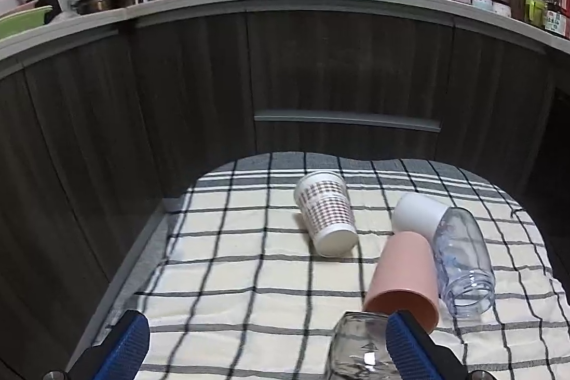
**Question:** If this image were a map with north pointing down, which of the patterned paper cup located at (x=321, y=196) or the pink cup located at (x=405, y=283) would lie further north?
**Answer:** the pink cup

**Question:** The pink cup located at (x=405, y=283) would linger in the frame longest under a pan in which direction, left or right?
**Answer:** right

